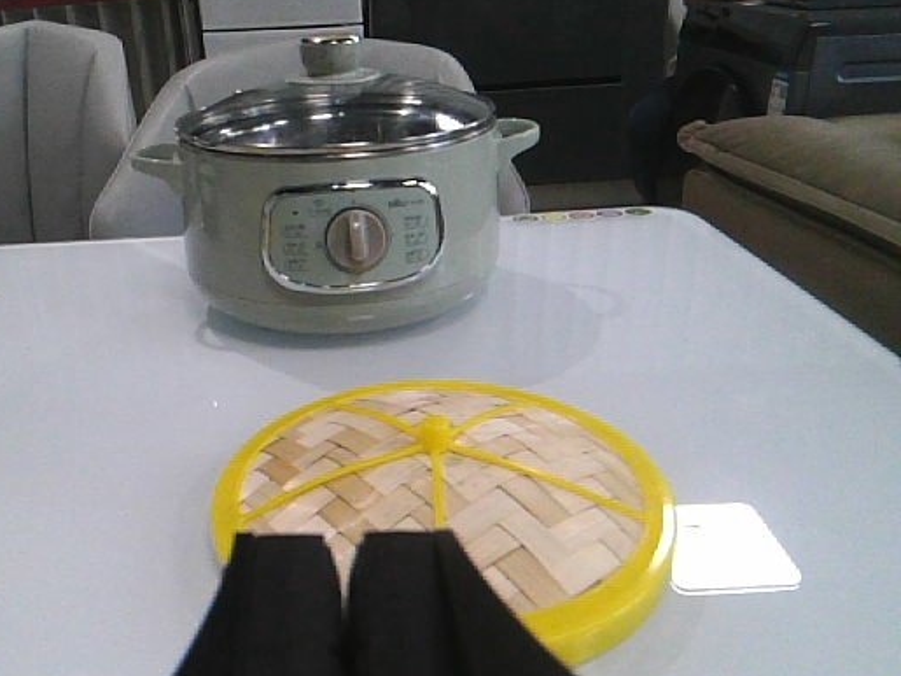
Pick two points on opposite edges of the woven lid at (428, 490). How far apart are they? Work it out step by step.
Physical size ≈ 21.3 cm
Endpoints: (255, 437), (667, 563)
Apparent size = √((667 − 255)² + (563 − 437)²) = 431 px
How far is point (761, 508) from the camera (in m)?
0.423
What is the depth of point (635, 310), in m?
0.649
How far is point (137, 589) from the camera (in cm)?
39.2
